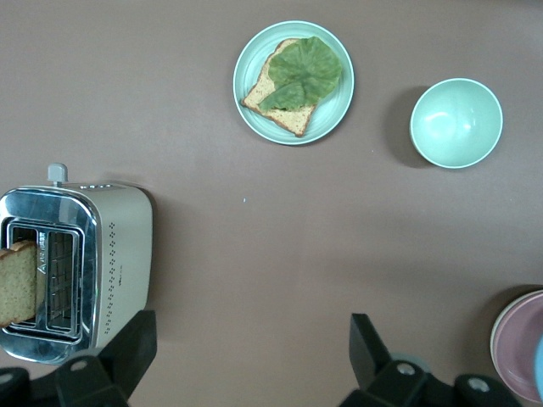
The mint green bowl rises 4 cm from the work surface.
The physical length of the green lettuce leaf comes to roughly 15 cm.
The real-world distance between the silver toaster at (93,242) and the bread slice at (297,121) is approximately 35 cm.
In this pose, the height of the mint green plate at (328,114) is 2 cm.
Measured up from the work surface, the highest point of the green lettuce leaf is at 4 cm.
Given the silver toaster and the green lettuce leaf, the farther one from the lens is the green lettuce leaf.
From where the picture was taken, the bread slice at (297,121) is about 55 cm away.
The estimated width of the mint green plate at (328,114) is 20 cm.
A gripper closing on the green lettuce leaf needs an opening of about 10 cm.
